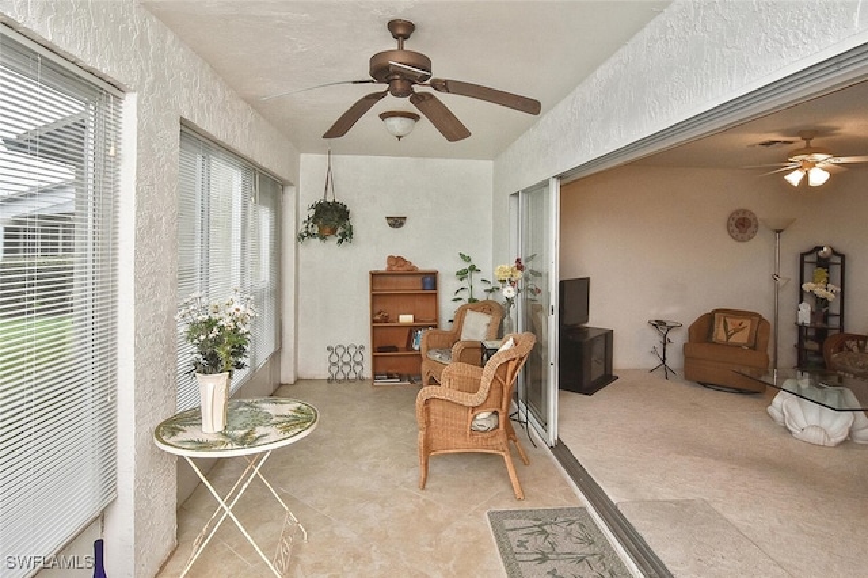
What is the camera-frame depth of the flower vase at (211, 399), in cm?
217.4
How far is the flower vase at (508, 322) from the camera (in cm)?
485.5
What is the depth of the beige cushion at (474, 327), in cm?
488.3
